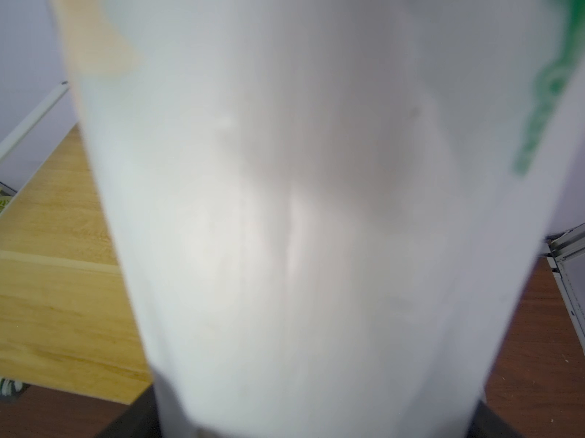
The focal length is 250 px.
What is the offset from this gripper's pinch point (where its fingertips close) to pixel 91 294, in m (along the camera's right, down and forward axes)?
(-0.112, -0.012, 0.041)

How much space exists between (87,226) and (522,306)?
2.021 feet

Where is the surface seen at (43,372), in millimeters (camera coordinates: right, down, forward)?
(-120, 69, 121)

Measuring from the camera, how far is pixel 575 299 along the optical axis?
44.1 centimetres

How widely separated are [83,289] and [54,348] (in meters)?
0.03

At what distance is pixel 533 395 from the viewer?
1.191 ft

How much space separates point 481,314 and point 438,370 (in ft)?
0.09

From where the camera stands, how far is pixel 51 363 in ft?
0.40

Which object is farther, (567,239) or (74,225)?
(567,239)

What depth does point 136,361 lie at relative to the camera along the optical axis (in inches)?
4.69

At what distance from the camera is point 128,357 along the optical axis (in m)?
0.12

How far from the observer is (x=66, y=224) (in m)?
0.16

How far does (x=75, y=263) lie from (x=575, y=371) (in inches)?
25.43

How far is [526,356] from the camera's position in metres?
0.39

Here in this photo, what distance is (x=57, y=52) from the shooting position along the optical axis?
0.28m

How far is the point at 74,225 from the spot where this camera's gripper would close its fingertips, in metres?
0.16

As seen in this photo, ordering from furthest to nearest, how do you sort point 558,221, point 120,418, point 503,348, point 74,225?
point 558,221, point 503,348, point 74,225, point 120,418

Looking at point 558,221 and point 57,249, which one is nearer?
point 57,249

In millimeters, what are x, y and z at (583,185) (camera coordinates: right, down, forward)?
(437, -47, 358)

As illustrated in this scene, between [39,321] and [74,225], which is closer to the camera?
[39,321]

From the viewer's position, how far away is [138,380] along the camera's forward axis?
0.12 m

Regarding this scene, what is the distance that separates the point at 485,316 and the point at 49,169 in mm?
278

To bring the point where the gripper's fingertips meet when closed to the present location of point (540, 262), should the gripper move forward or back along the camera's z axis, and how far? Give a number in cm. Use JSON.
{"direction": "forward", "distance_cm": 36.6}

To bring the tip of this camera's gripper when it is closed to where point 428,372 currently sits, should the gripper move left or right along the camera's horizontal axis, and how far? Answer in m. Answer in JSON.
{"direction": "right", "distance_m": 0.042}

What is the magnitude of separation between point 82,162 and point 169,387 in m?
0.19

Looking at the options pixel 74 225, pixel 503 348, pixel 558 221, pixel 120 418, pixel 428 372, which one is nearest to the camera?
pixel 120 418

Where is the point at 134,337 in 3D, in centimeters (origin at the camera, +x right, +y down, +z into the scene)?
(-8.0, 5.6, 12.5)
